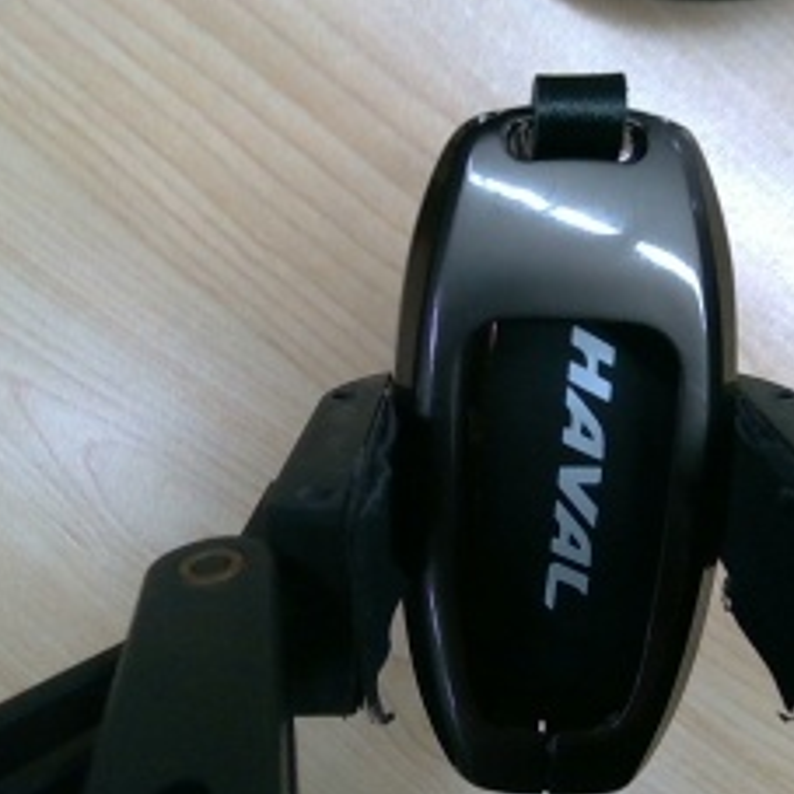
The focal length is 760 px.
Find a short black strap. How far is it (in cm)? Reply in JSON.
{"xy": [578, 103], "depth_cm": 8.0}
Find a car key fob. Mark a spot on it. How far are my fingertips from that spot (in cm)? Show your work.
Where the fingertips would meet: pixel (548, 432), depth ≈ 11.2 cm
Car key fob: pixel (564, 337), depth ≈ 8.5 cm
Ahead = object depth - fingertip depth = 8.5 - 11.2 = -2.7 cm
Right of the fingertips ≈ 0.0 cm
Down from the fingertips ≈ -1.2 cm
Total distance = √(ahead² + right² + down²) = √((-2.7)² + 0.0² + (-1.2)²) = 3.0 cm
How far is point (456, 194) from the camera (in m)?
0.084
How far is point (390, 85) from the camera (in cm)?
19.8
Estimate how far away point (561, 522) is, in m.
0.088
